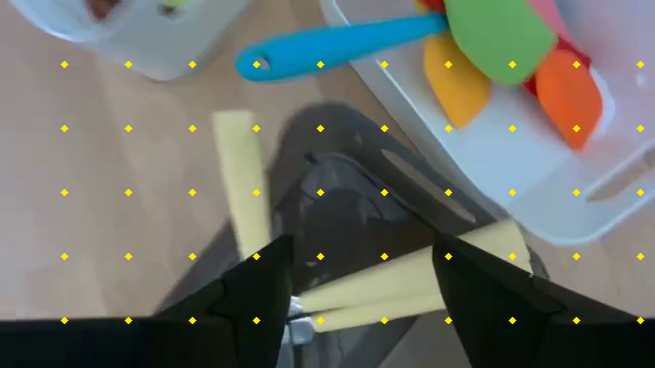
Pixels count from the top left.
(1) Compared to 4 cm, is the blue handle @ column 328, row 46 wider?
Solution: No.
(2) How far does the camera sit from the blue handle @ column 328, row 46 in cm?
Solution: 14.3 cm.
